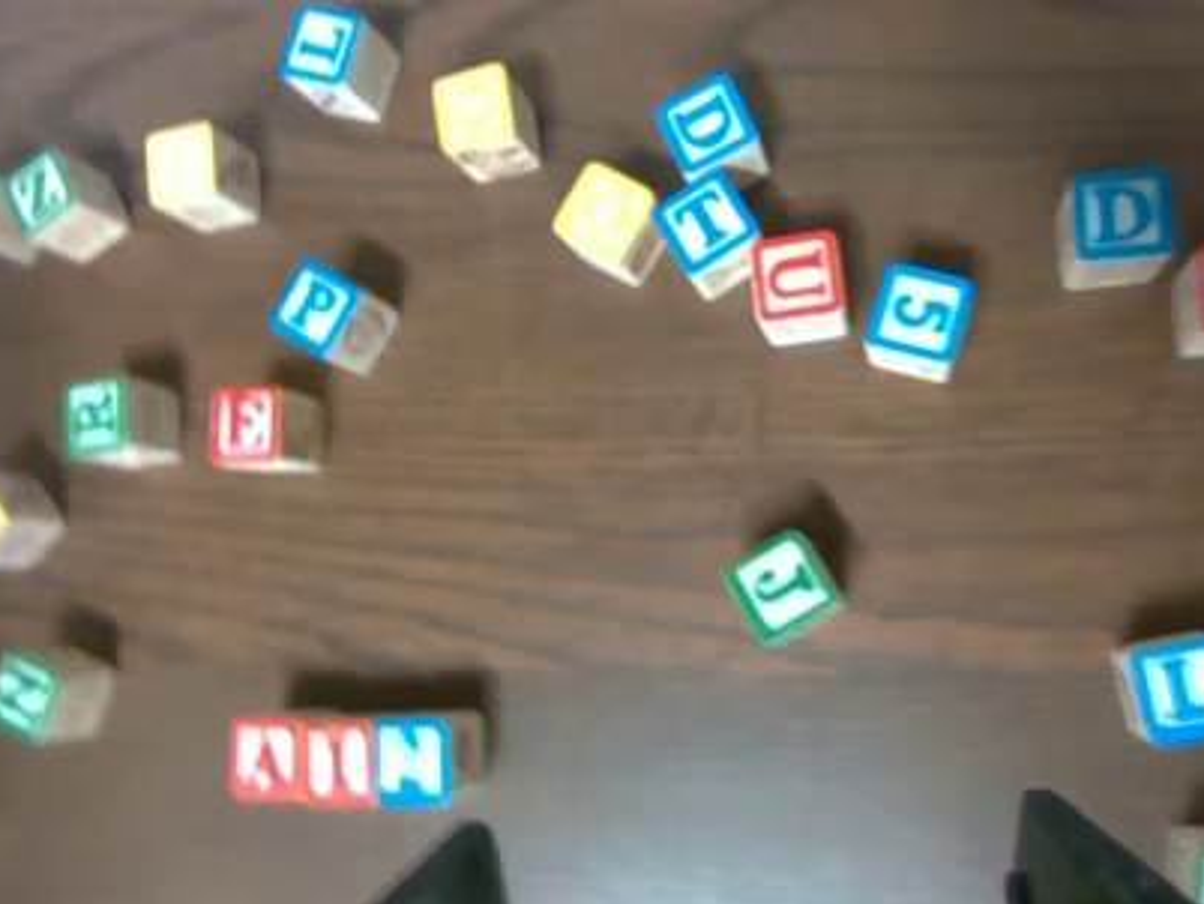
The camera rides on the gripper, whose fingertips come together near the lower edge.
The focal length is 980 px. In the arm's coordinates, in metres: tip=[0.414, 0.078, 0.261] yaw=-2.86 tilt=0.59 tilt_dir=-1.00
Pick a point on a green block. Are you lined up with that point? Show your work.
Green block: pixel (783, 588)
Spot straight below the gripper: (870, 724)
Offset right in the image ≈ -0.027 m
Offset up in the image ≈ 0.047 m
Image right, in the arm's axes = (cos(yaw), sin(yaw)) = (cos(-2.86), sin(-2.86)) = (-0.961, -0.278)
Image up, in the arm's axes = (-sin(yaw), cos(yaw)) = (0.278, -0.961)
Move = offset right · image right + offset up · image up = -0.027 · (-0.961, -0.278) + 0.047 · (0.278, -0.961) = (0.039, -0.038) m
New position = tip + move = (0.414, 0.078) + (0.039, -0.038) = (0.453, 0.040) m
Distance to move = √(0.039² + (-0.038)²) = 0.054 m
Lined up (within 0.02 m)? 0.054 ≥ 0.02, so no
